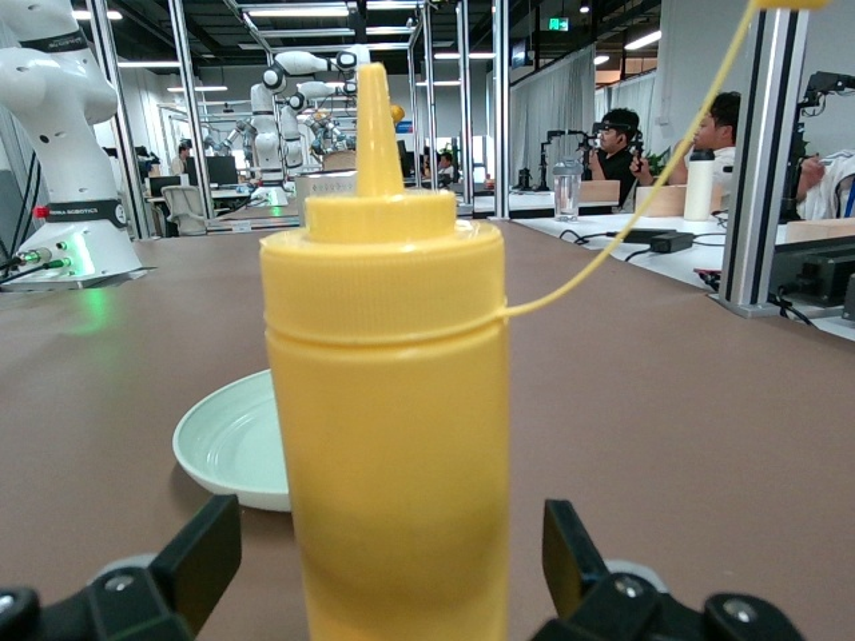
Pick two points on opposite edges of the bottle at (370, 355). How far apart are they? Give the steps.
Real size ~ 5.7 cm
Edges: (270, 361), (506, 348)
Apparent size = sqrt((506 - 270)**2 + (361 - 348)**2) = 236 px
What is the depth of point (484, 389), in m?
0.123
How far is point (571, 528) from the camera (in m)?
0.128
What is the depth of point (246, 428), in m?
0.367
